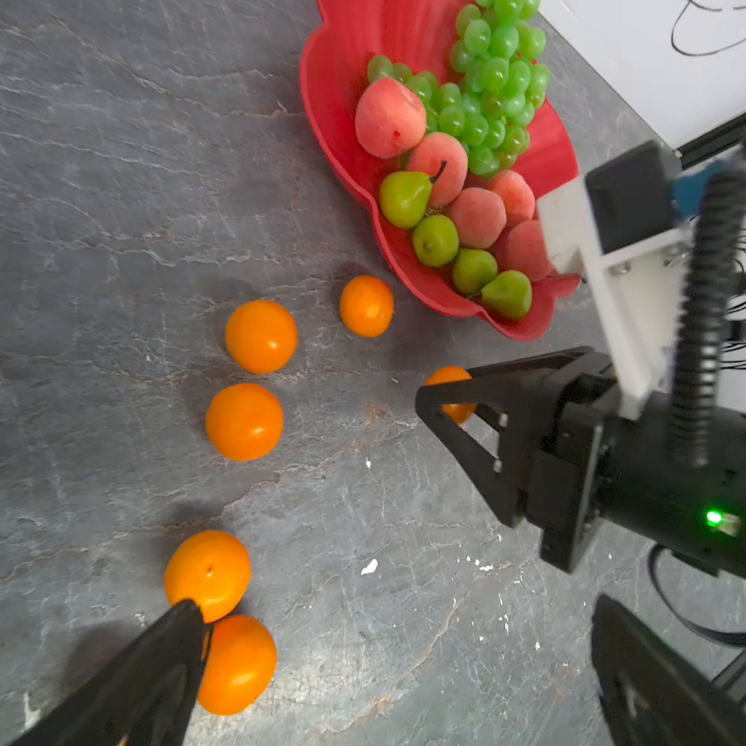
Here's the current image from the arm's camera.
[INFO] TCP correction for the tangerine at (262, 335): 2.5 in to the left / 0.7 in up.
